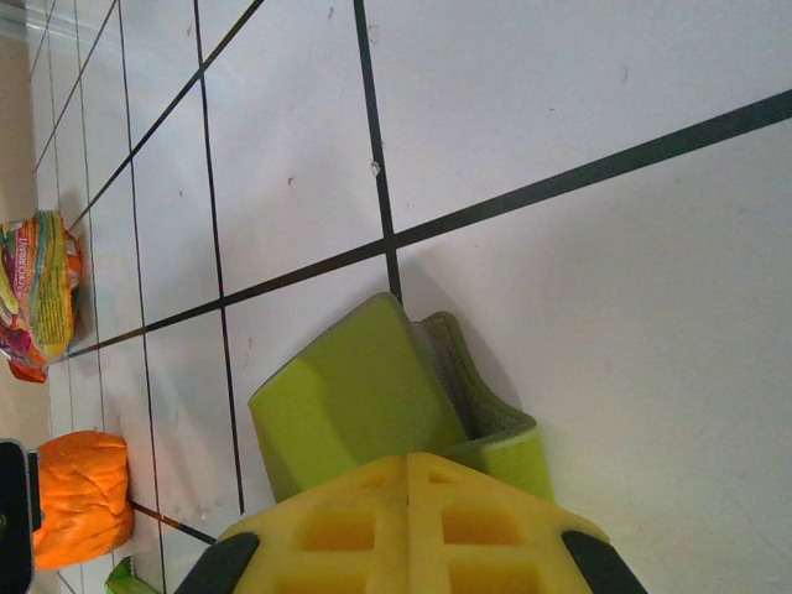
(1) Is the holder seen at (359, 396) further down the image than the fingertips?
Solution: no
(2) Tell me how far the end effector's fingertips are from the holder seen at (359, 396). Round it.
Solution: approx 2 centimetres
